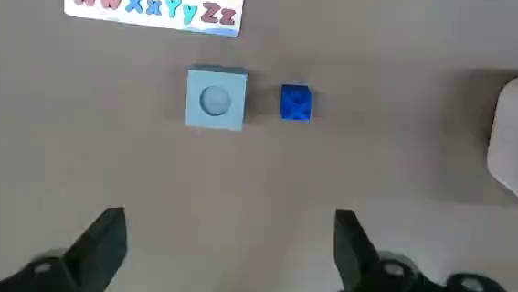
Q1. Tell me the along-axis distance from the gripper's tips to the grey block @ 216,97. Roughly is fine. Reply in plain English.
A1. Along the tool axis, the grey block @ 216,97 sits beyond the tool tip by 41 cm.

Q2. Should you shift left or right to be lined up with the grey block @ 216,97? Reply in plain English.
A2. In this image, the grey block @ 216,97 sits on the gripper's left.

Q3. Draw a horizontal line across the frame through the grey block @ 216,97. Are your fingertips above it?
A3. No.

